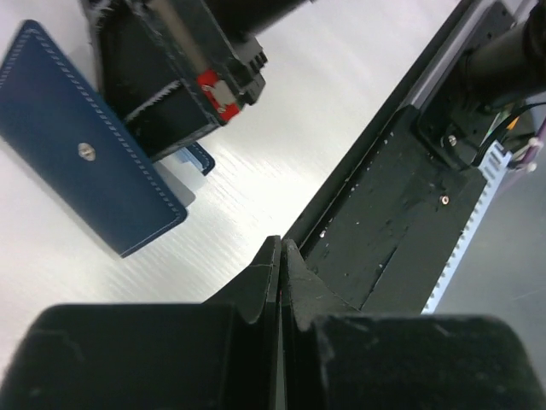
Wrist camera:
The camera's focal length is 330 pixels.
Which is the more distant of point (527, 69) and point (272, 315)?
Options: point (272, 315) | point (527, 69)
point (527, 69)

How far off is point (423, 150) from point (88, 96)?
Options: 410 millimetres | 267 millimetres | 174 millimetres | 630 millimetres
267 millimetres

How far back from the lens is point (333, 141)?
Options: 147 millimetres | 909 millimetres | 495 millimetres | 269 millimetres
269 millimetres

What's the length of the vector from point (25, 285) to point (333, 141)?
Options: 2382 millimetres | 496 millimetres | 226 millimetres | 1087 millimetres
226 millimetres

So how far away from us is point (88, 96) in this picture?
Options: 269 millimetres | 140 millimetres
140 millimetres

